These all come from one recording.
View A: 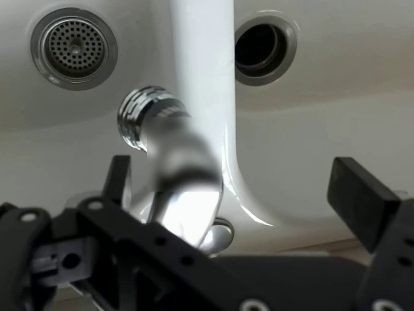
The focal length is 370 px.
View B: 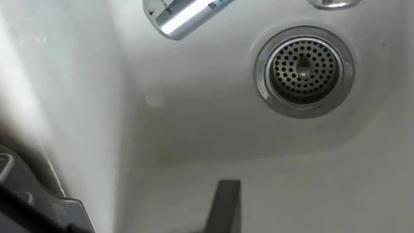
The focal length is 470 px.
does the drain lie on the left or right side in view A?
Left.
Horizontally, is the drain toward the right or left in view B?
Right.
